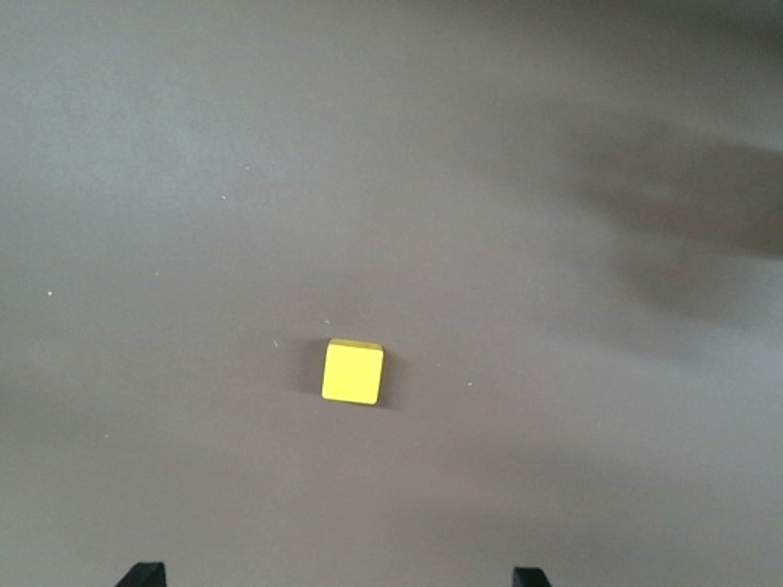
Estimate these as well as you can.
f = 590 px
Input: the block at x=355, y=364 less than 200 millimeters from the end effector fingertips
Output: no
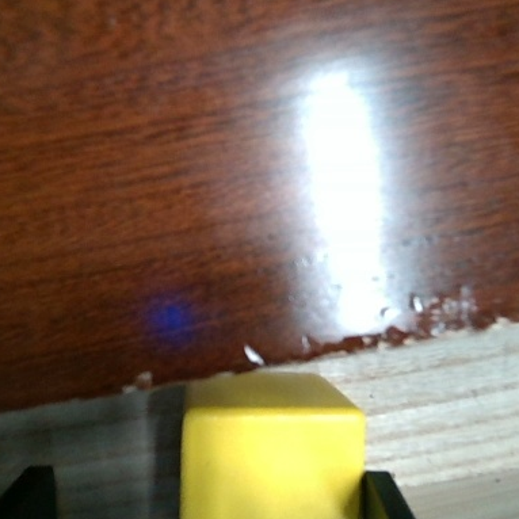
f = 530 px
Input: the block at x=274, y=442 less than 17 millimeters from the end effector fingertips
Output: no
